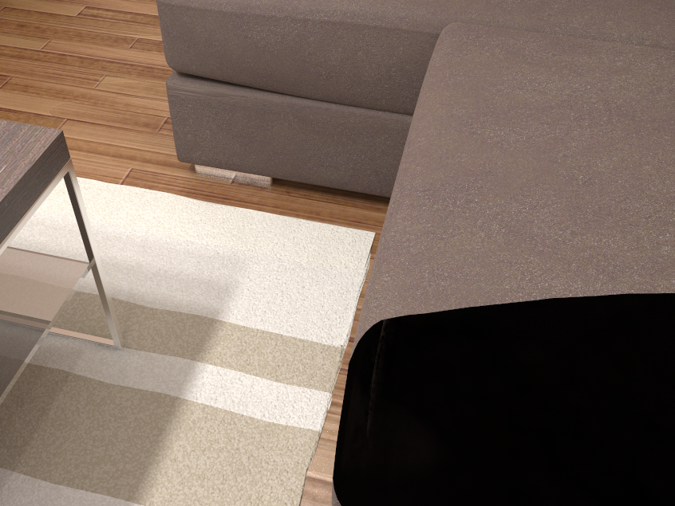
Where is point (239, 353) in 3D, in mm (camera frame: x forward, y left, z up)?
(1495, 208, -214)

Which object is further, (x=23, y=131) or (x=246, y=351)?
(x=246, y=351)

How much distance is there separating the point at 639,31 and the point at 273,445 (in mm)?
1078

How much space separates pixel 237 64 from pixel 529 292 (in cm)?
99

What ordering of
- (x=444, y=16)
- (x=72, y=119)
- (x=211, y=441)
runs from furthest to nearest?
(x=72, y=119)
(x=444, y=16)
(x=211, y=441)

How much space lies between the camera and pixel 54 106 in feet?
7.03

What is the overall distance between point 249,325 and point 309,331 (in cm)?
13

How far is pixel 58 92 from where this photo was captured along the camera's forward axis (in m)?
2.20

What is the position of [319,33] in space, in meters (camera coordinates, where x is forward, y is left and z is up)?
(1.52, 0.04, 0.47)

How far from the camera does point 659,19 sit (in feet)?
4.71

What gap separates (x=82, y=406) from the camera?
139cm

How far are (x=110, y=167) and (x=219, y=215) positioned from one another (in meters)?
0.38

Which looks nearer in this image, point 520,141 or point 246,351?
point 520,141

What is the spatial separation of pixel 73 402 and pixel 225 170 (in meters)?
0.77

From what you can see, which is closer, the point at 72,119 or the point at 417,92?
the point at 417,92

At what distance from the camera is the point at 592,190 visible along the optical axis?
101 cm

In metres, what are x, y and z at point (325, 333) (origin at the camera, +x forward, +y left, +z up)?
(1.55, 0.03, -0.18)

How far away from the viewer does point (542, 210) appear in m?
0.98

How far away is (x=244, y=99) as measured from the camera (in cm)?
169

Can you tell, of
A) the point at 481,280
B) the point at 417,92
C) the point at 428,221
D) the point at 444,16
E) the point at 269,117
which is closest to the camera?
the point at 481,280

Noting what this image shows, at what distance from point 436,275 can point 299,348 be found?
2.16 ft

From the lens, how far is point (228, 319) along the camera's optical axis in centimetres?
156

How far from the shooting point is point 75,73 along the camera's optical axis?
228 centimetres
